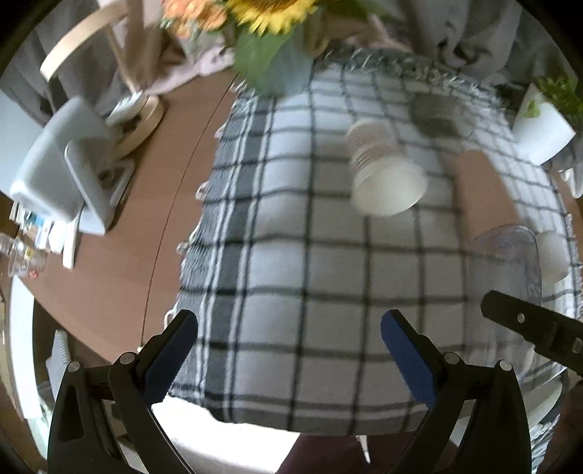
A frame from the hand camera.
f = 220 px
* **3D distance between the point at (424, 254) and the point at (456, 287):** 5.5 cm.
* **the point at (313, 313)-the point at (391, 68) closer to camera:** The point at (313, 313).
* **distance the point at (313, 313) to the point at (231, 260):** 9.7 cm.
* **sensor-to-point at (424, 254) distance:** 20.4 cm.
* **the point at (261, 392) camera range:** 17.8 cm.
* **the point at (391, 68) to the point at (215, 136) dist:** 37.5 cm.
